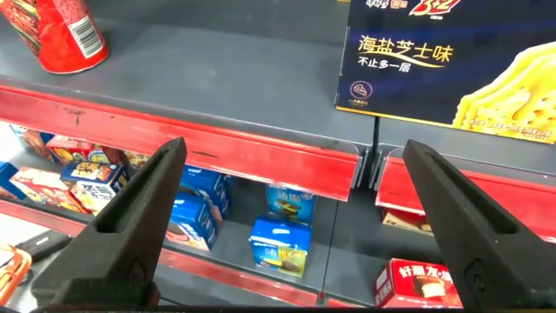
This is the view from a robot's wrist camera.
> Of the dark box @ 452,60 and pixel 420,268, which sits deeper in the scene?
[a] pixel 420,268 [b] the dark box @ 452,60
[a] pixel 420,268
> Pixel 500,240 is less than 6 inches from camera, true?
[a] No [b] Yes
[b] Yes
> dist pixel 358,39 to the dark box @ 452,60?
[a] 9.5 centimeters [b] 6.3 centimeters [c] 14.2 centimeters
[b] 6.3 centimeters
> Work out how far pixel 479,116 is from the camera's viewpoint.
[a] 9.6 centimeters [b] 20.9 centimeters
[b] 20.9 centimeters
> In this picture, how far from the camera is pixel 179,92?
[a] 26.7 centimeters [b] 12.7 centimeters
[a] 26.7 centimeters
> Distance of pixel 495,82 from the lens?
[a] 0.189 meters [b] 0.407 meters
[a] 0.189 meters
